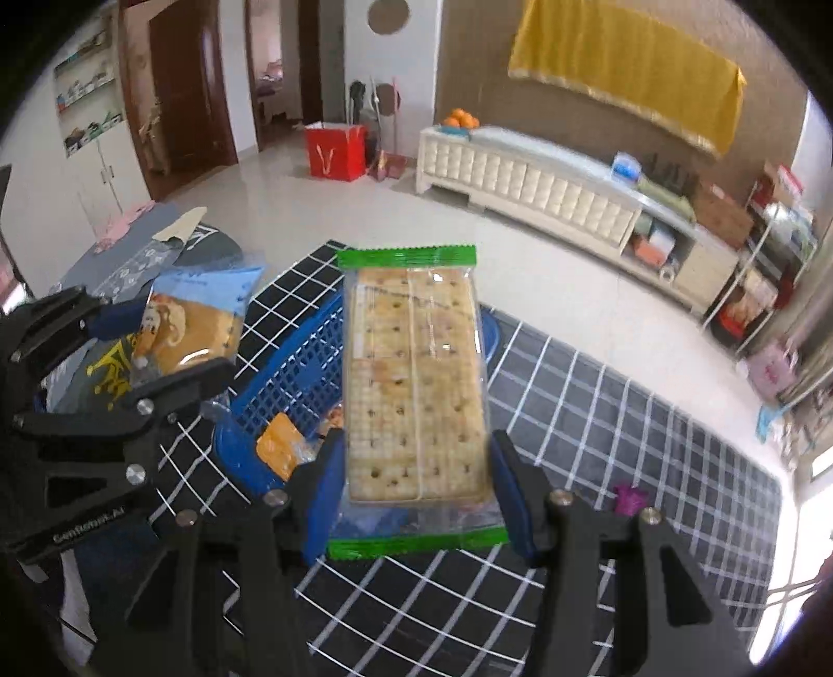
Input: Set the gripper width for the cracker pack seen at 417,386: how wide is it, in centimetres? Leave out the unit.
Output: 4.9
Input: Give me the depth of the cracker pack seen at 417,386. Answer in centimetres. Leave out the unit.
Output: 10.7
